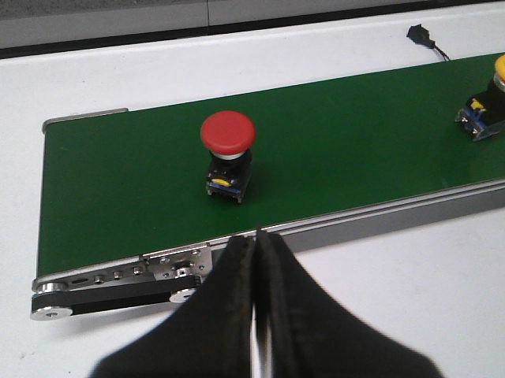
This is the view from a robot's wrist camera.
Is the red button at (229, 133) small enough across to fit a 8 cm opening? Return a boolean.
True
